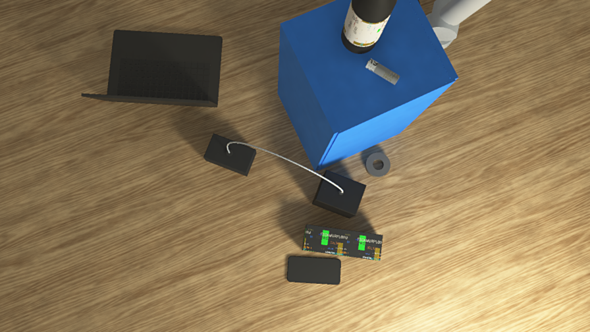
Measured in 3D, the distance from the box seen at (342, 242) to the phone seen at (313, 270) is 12 cm.
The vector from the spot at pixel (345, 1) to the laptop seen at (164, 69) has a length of 67 cm.
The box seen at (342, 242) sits 146 cm from the camera.
